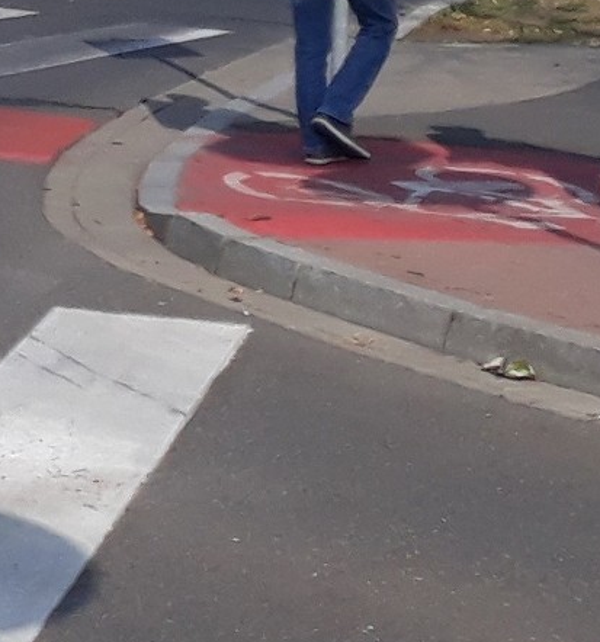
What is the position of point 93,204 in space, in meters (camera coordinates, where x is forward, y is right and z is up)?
(9.10, -0.82, 0.47)

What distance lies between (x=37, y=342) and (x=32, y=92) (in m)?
4.65

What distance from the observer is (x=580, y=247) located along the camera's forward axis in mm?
8095

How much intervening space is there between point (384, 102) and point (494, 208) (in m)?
2.55

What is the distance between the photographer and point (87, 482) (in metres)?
5.83

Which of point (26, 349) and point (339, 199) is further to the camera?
point (339, 199)

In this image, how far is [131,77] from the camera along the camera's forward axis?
12081 mm

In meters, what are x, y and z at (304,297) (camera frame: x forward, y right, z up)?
(7.66, 0.01, 0.08)

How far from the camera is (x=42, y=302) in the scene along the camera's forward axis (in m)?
7.58

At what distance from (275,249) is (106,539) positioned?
258 cm

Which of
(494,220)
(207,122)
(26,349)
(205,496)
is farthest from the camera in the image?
(207,122)

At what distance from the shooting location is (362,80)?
9197 millimetres

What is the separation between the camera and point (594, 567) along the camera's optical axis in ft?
17.6

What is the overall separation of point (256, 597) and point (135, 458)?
3.39ft

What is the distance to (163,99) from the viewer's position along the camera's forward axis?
445 inches

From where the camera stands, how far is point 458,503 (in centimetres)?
579

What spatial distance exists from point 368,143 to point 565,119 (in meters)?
1.19

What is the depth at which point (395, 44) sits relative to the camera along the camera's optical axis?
522 inches

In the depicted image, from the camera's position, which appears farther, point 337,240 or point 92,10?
point 92,10

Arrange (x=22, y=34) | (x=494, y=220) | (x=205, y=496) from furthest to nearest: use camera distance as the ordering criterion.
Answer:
(x=22, y=34), (x=494, y=220), (x=205, y=496)

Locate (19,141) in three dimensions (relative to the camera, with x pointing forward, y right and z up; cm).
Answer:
(1030, -127, 81)

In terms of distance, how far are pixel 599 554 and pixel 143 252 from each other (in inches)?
129

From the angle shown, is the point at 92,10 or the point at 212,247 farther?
the point at 92,10
